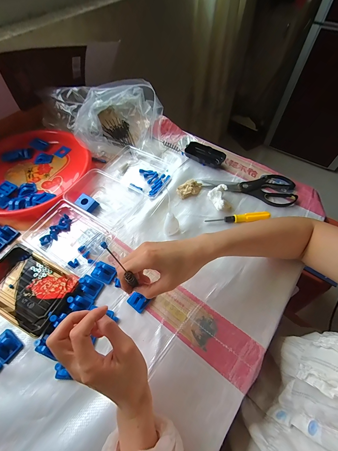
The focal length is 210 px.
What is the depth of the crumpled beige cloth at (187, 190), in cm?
50.9
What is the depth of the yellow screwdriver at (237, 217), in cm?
46.6
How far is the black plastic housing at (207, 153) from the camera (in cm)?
56.9
